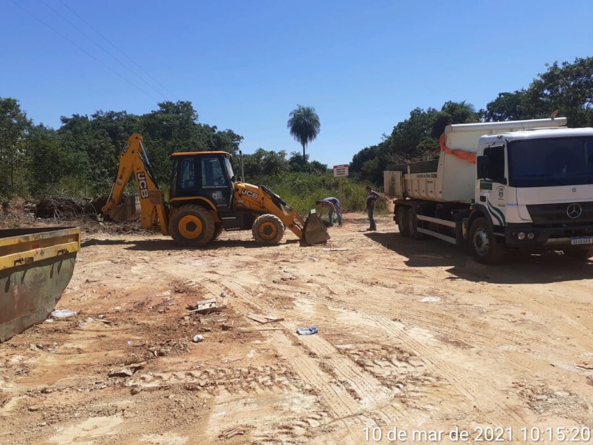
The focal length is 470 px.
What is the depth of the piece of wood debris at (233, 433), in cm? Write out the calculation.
Endpoints: (218, 437), (245, 429)
Physical size ~ 19.9 cm
Size in the image = sqrt((245 - 218)**2 + (437 - 429)**2) = 28 px
Depth = focal length * physical size / size in the image = 470 * 19.9 / 28 = 334.0 cm
